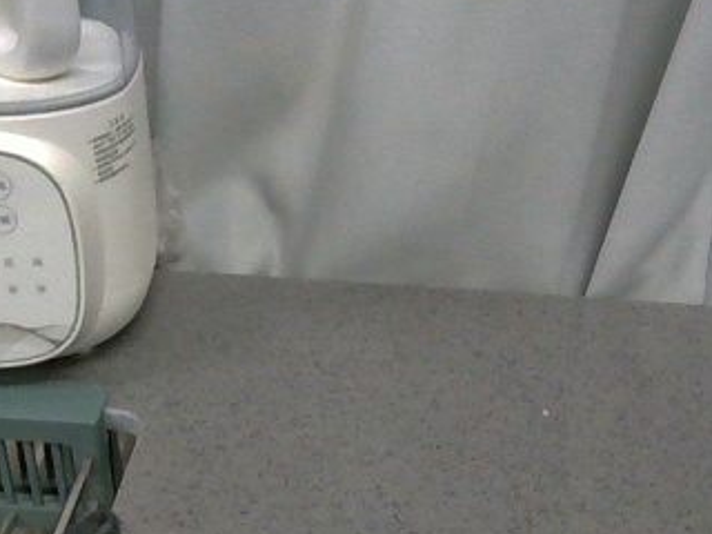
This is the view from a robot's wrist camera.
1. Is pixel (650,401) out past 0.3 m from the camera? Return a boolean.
True
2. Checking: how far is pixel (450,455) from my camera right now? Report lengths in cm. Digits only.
50.3
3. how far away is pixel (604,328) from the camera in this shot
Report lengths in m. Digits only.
0.650
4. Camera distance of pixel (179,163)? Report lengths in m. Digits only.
0.681
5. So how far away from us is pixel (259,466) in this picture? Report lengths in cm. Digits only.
48.3
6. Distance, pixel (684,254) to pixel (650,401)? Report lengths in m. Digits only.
0.164
